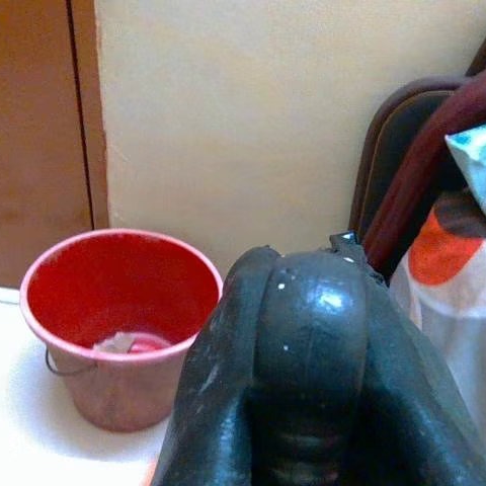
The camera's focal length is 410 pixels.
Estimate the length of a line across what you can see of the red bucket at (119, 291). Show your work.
Actual size: about 30.7 cm
Endpoints: (73, 401), (145, 232)
Apparent size = sqrt((145 - 73)^2 + (401 - 232)^2) = 184 px
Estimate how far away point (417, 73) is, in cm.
57.2
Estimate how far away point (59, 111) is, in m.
0.635
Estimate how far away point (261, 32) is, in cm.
54.7
